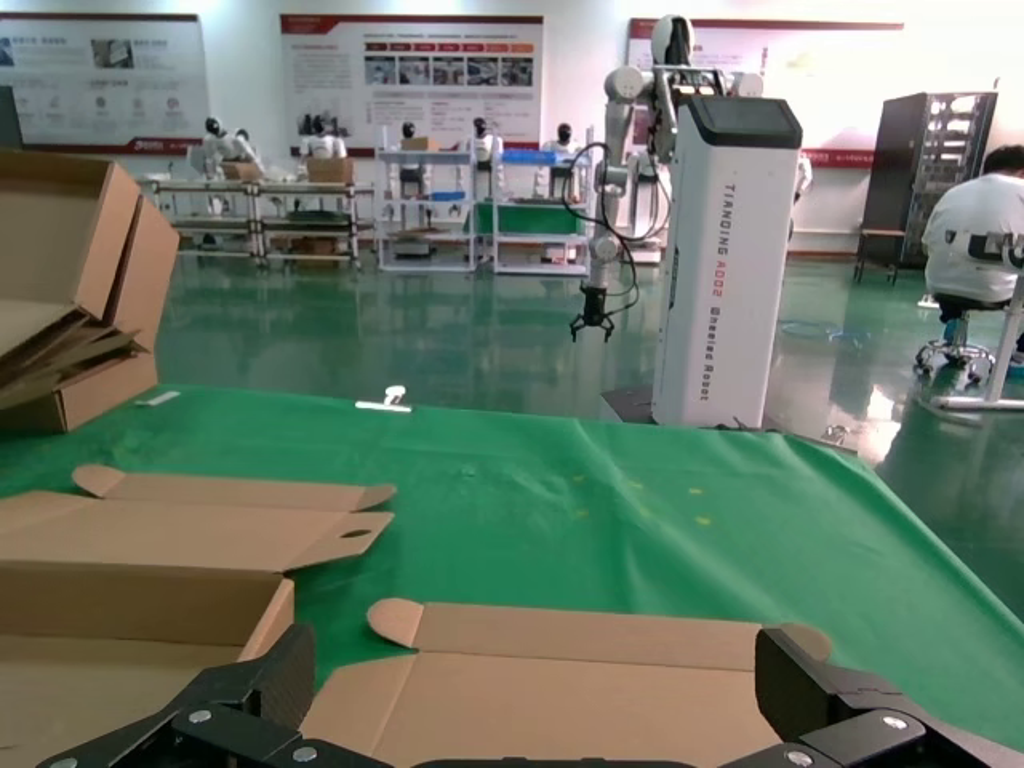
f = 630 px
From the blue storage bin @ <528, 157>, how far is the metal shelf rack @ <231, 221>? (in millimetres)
2679mm
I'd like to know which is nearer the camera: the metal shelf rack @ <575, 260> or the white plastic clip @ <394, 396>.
The white plastic clip
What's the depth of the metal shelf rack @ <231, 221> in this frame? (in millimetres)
5509mm
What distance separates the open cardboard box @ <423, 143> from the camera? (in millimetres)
5568mm
